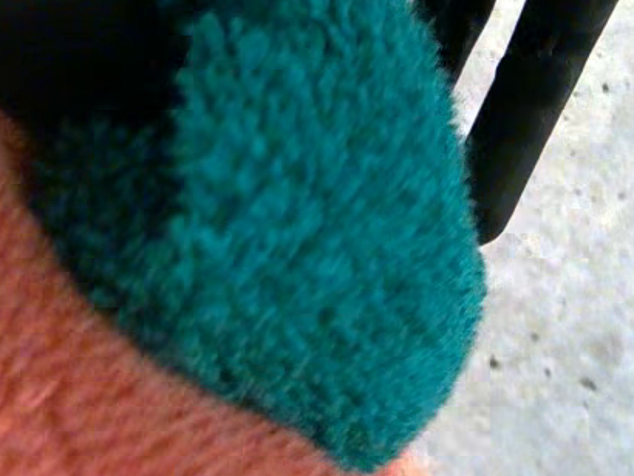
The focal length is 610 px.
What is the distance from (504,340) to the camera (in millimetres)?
508

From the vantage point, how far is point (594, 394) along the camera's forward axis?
493mm

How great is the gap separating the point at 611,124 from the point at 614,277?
0.441ft

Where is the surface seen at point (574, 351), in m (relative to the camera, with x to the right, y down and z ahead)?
(0.207, 0.092, 0.502)

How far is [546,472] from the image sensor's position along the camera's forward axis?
0.485m

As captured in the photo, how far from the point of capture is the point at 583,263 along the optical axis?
20.29 inches

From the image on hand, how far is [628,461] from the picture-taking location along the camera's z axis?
1.578 feet

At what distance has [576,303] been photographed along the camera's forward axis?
1.670ft

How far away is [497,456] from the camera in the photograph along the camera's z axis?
1.609ft

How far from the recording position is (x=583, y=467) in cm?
48.3

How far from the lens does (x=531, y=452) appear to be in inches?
19.25

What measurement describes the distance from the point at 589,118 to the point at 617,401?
23.9 cm

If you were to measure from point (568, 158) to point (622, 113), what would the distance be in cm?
6.3

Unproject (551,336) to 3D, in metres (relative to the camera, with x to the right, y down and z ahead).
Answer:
(0.190, 0.080, 0.505)

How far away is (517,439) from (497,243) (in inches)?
6.26

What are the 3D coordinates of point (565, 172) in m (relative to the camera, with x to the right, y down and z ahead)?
(0.213, -0.057, 0.533)
